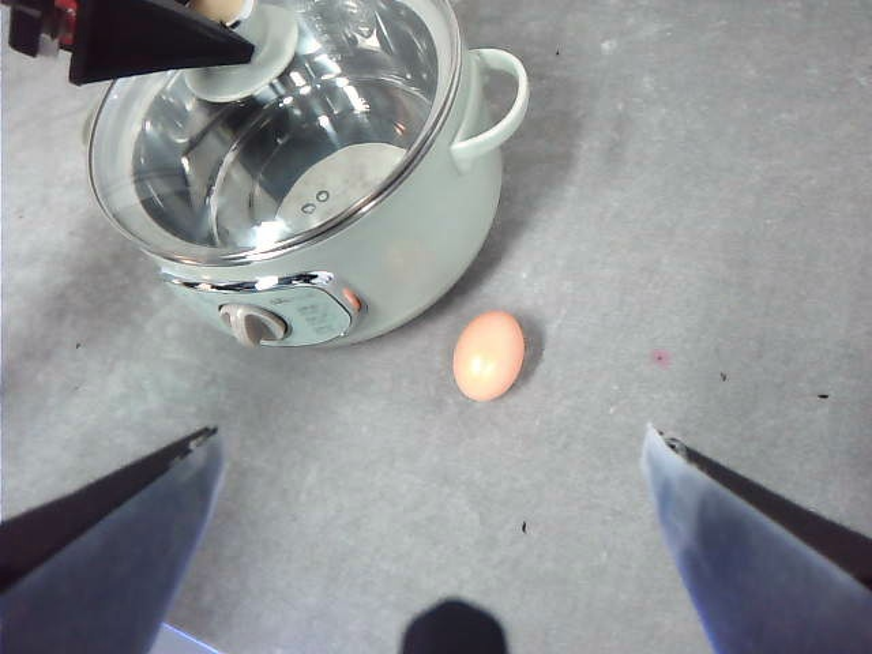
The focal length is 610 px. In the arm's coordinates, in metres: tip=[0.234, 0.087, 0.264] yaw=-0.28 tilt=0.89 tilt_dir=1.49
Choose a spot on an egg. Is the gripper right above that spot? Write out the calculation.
Egg: pixel (488, 356)
Going straight down, the gripper lands at: (546, 574)
Offset right in the image ~ -0.024 m
Offset up in the image ~ 0.118 m
Image right, in the arm's axes = (cos(yaw), sin(yaw)) = (cos(-0.28), sin(-0.28)) = (0.961, -0.276)
Image up, in the arm's axes = (-sin(yaw), cos(yaw)) = (0.276, 0.961)
Move = offset right * image right + offset up * image up = -0.024 * (0.961, -0.276) + 0.118 * (0.276, 0.961) = (0.010, 0.120) m
Goal = tip + move = (0.234, 0.087) + (0.010, 0.120) = (0.244, 0.207) m
Length of the move = sqrt(0.010**2 + 0.120**2) = 0.120 m
Lined up (within 0.02 m)? 0.120 >= 0.02, so no
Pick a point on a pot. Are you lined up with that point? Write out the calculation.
Pot: pixel (409, 260)
Going straight down, the gripper lands at: (546, 574)
Offset right in the image ~ -0.062 m
Offset up in the image ~ 0.163 m
Image right, in the arm's axes = (cos(yaw), sin(yaw)) = (cos(-0.28), sin(-0.28)) = (0.961, -0.276)
Image up, in the arm's axes = (-sin(yaw), cos(yaw)) = (0.276, 0.961)
Move = offset right * image right + offset up * image up = -0.062 * (0.961, -0.276) + 0.163 * (0.276, 0.961) = (-0.015, 0.174) m
Goal = tip + move = (0.234, 0.087) + (-0.015, 0.174) = (0.219, 0.261) m
Length of the move = sqrt((-0.015)**2 + 0.174**2) = 0.175 m
Lined up (within 0.02 m)? 0.175 >= 0.02, so no
